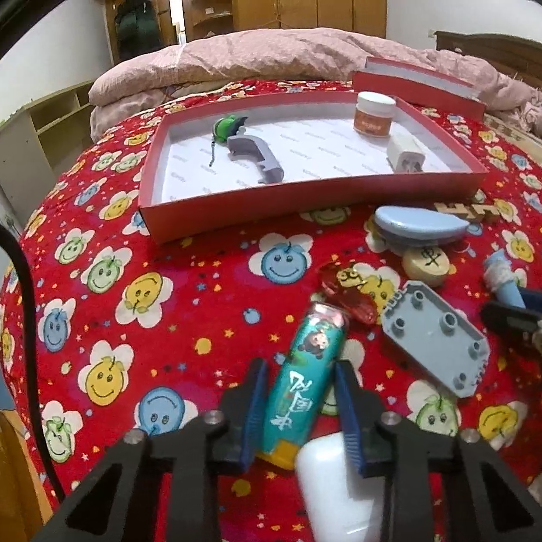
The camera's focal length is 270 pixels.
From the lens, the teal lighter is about 11.4 cm away.
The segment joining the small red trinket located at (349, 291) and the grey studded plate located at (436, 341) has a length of 5.5 cm.
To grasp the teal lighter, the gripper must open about 2.3 cm.
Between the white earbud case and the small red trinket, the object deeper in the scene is the small red trinket.
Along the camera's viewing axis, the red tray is 15.7 cm out.
